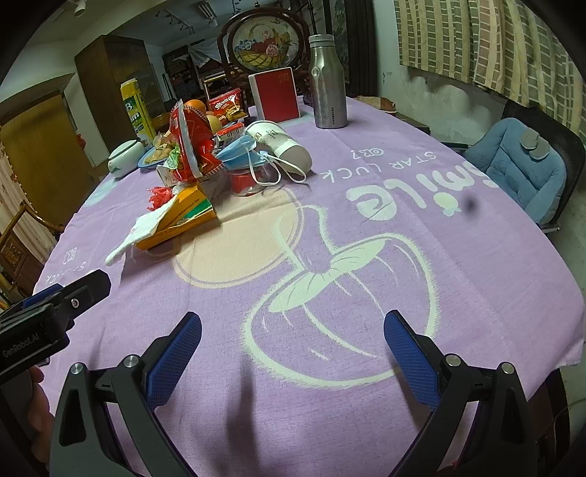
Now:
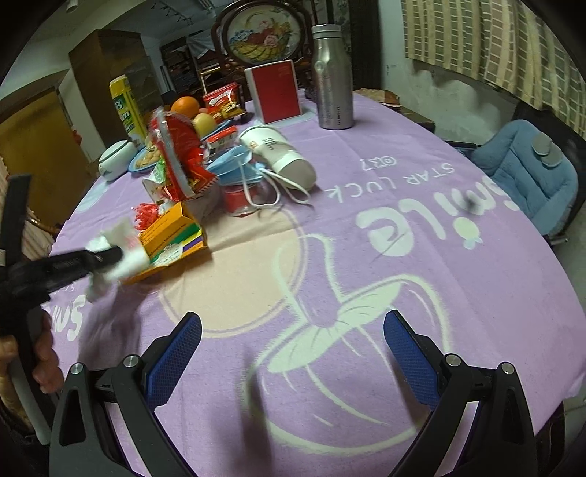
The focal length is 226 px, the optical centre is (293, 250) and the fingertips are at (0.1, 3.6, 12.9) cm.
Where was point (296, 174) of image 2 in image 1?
[294, 158]
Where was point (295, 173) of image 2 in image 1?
[294, 157]
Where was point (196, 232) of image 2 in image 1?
[207, 207]
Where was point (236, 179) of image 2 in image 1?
[243, 164]
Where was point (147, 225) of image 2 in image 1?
[161, 204]
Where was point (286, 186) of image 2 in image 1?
[286, 169]
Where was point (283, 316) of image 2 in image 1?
[283, 266]
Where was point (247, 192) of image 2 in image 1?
[252, 173]
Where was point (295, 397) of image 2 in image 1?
[293, 333]
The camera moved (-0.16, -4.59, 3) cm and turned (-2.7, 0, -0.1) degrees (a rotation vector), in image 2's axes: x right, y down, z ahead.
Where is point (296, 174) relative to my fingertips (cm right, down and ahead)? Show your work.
Same point in image 1: (294, 158)
Lens distortion: too large to triangulate
Estimated depth ≈ 22.5 cm
Right of the camera ≈ 0.2 cm
Down from the camera ≈ -7.8 cm
From the fingertips = (right, down, depth) − fingertips = (0.2, -7.8, 22.5) − (0.1, 3.6, 12.9) = (0.1, -11.4, 9.6) cm
If I closed now, would that point be between the fingertips? no
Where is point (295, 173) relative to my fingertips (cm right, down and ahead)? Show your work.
Same point in image 1: (294, 157)
Lens distortion: too large to triangulate
Estimated depth ≈ 22.4 cm
Right of the camera ≈ 0.2 cm
Down from the camera ≈ -7.9 cm
From the fingertips = (right, down, depth) − fingertips = (0.2, -7.9, 22.4) − (0.1, 3.6, 12.9) = (0.1, -11.5, 9.5) cm
If I closed now, would that point be between the fingertips? no
